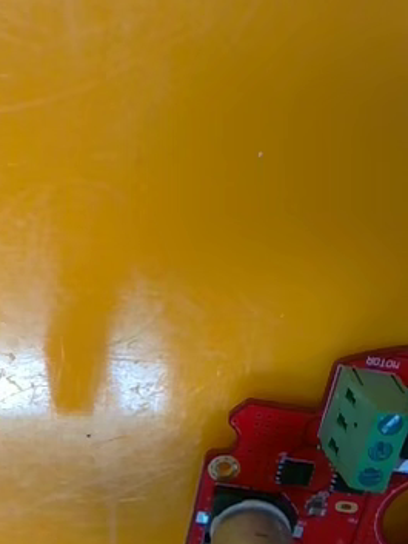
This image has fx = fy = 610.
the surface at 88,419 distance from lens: 11.8 centimetres
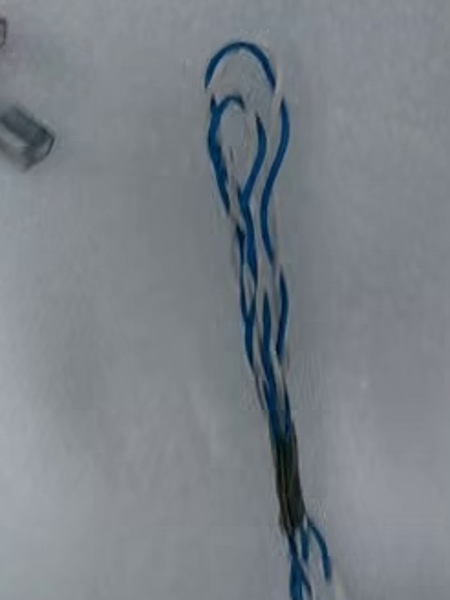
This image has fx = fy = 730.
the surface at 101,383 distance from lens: 12.5 centimetres
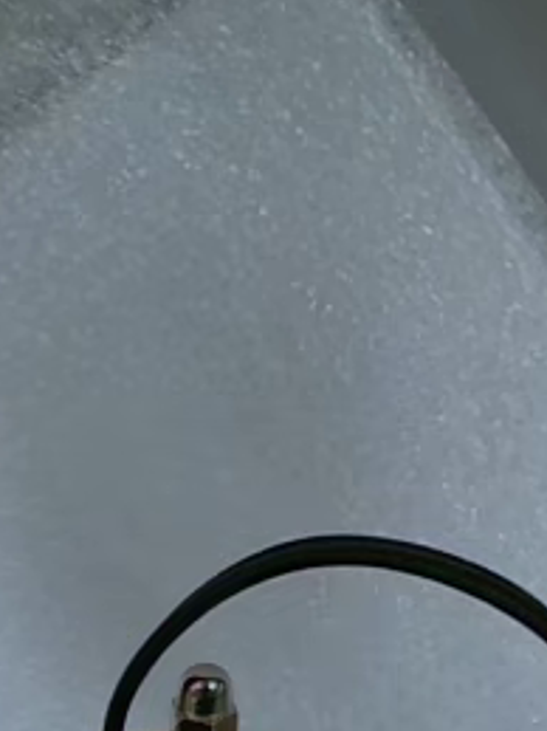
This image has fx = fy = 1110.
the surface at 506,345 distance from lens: 11.1 centimetres
